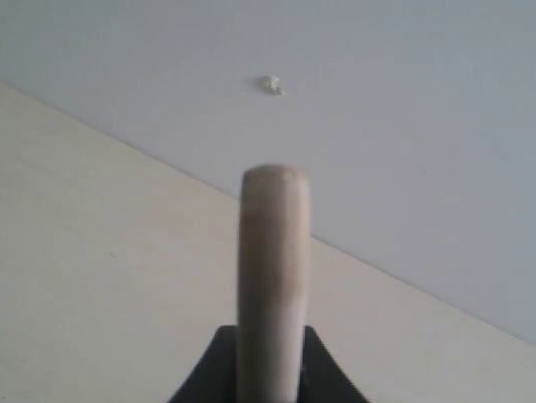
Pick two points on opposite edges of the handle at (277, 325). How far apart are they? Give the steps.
Real size: about 1.0 cm
Edges: (238, 325), (302, 326)
Apparent size = sqrt((302 - 238)^2 + (326 - 325)^2) = 64 px
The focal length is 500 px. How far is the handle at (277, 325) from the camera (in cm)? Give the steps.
Distance = focal length * real size / apparent size = 500 * 1.0 / 64 = 7.8 cm
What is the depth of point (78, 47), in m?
0.45
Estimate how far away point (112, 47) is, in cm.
45.1
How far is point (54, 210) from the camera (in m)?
0.39
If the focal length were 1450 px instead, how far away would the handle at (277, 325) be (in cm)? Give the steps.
Distance = focal length * real size / apparent size = 1450 * 1.0 / 64 = 22.7 cm
